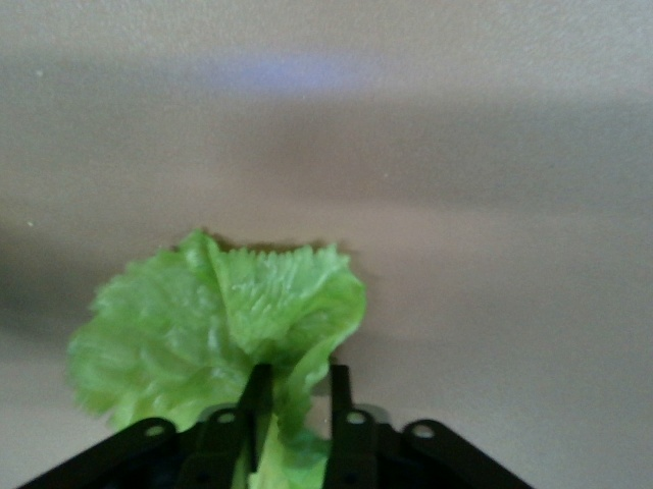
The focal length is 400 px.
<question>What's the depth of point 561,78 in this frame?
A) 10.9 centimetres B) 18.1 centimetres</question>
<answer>A)</answer>
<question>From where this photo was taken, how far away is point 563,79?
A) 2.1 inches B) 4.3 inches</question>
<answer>B)</answer>
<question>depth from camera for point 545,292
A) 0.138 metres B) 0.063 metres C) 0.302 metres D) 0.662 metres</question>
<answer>A)</answer>
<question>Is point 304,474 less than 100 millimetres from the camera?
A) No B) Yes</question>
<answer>A)</answer>
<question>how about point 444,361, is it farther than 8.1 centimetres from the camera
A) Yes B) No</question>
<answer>A)</answer>
